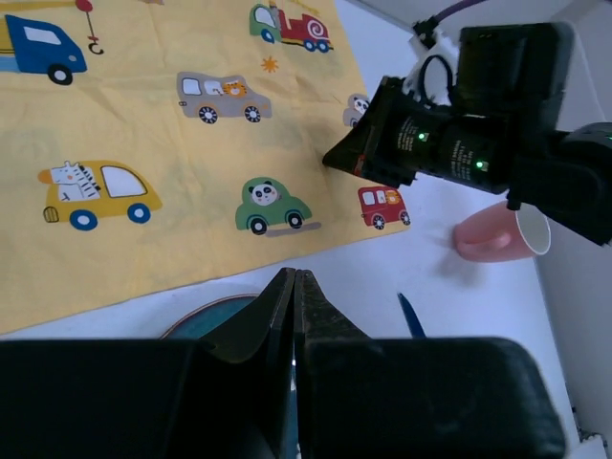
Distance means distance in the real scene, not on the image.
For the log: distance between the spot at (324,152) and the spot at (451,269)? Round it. About 0.25 meters.
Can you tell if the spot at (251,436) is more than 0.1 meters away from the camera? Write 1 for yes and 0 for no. 0
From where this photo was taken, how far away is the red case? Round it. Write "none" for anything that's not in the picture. none
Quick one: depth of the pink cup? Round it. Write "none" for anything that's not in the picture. About 0.48 meters from the camera.
